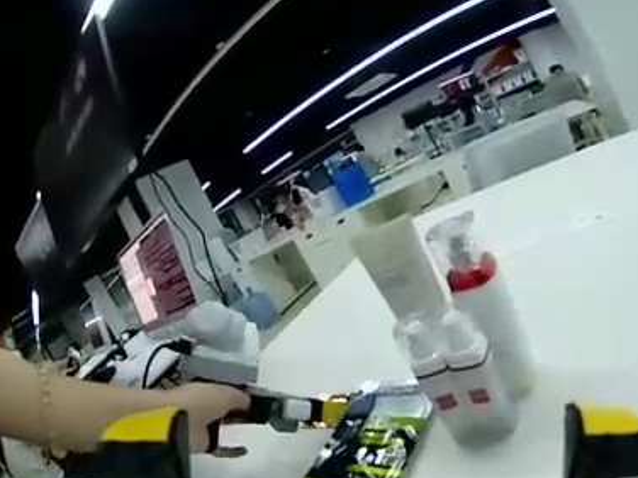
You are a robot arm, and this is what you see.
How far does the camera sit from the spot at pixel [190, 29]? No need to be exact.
251 cm
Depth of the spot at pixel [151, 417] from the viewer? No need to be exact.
9 cm
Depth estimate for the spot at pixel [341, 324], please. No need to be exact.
66 cm
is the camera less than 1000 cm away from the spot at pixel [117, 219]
yes
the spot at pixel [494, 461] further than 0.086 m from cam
yes
